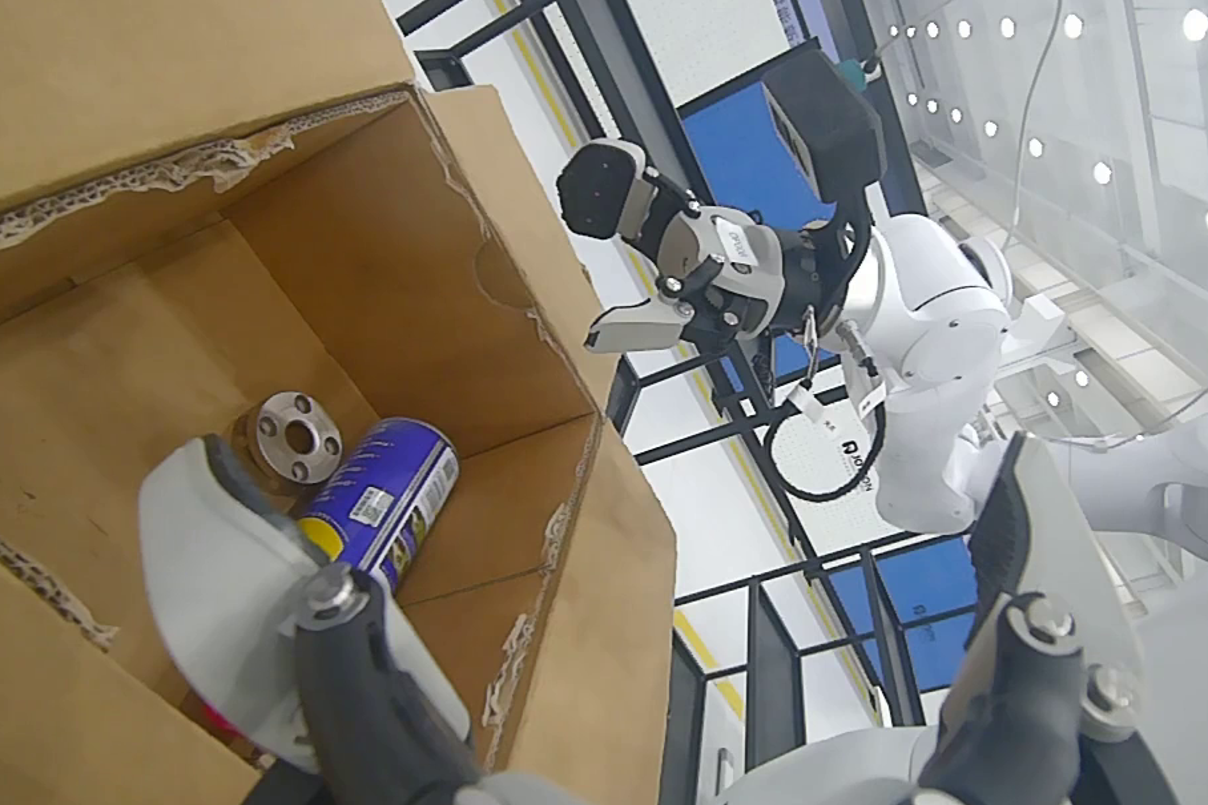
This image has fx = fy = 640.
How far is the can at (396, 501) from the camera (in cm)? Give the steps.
Real span ≈ 5.7 cm
Edge pixels: (338, 469), (432, 521)
Span in the image = √((432 − 338)² + (521 − 469)²) = 107 px
Distance from the camera = focal length × real span / span in the image = 640 × 5.7 / 107 = 34.1 cm
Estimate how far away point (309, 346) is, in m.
0.393
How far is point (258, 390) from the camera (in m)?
0.351
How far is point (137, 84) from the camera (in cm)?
17.2
